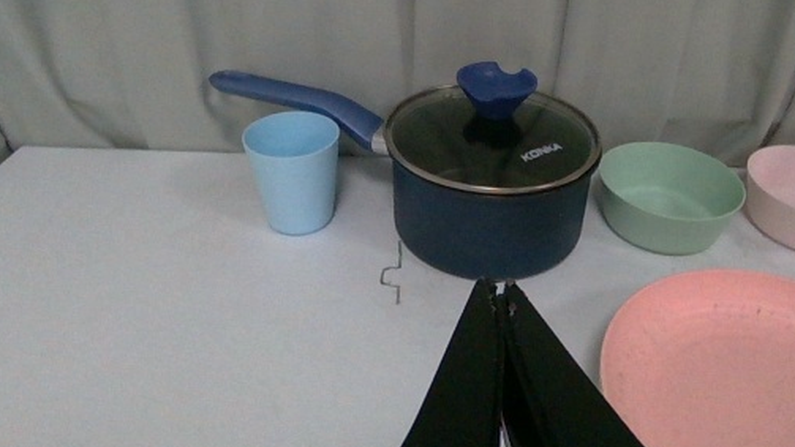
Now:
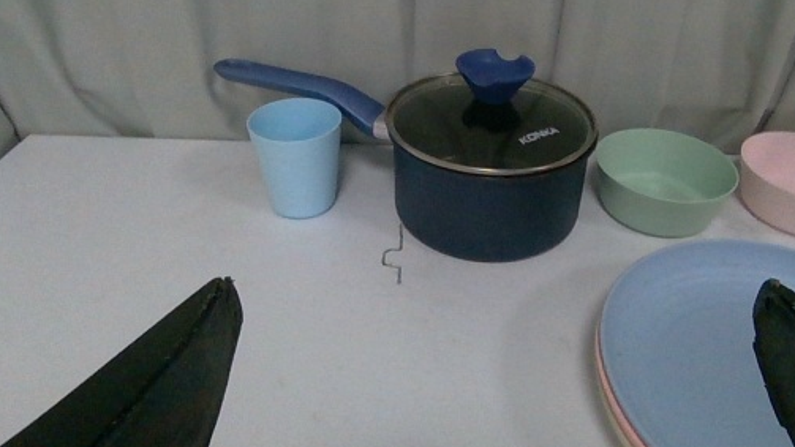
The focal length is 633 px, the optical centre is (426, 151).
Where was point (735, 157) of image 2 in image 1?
[741, 171]
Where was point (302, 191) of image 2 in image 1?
[299, 207]
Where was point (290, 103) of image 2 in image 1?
[286, 116]
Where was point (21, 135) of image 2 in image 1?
[12, 147]
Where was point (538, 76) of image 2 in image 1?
[540, 89]
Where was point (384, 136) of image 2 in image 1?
[383, 151]
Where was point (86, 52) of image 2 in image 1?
[78, 63]
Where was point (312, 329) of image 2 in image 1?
[308, 352]
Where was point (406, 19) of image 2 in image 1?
[406, 31]
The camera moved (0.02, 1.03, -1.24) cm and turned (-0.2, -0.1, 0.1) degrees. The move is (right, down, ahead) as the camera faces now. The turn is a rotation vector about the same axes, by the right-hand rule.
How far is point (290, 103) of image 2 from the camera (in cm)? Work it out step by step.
In image 1: (286, 116)
Lens distortion: small
Without the rotation = (286, 116) rotated by (0.2, 0.1, -0.1) degrees = (287, 114)
Parallax in y = 114 − 103 = 11 px
Pixels from centre = 114 − 151 = -37 px
Depth = (focal length × move down − pixels from centre × move ahead) / parallax = (633 × 1.03 − (-37) × (-1.24)) / 11 = (651.99 − 45.88) / 11 = 606.11 / 11 = 55.1 cm
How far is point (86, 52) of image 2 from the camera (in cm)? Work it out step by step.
In image 1: (78, 63)
Lens distortion: small
Without the rotation = (78, 63) rotated by (0.2, 0.1, -0.1) degrees = (79, 61)
Parallax in y = 61 − 52 = 9 px, too small to triangulate
Estimated depth ≈ 59.3 cm
